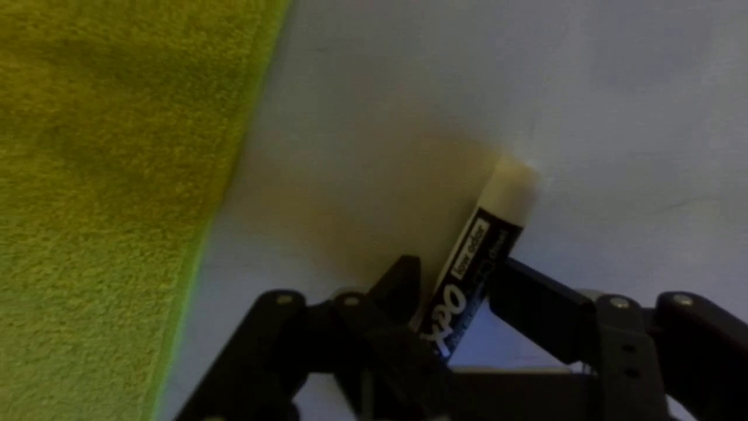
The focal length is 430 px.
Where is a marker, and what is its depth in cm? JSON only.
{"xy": [492, 230], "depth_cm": 13.7}
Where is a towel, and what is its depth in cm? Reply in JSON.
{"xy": [131, 75], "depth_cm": 14.5}
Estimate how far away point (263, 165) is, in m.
0.154
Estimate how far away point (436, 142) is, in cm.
14.9
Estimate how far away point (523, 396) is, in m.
0.089
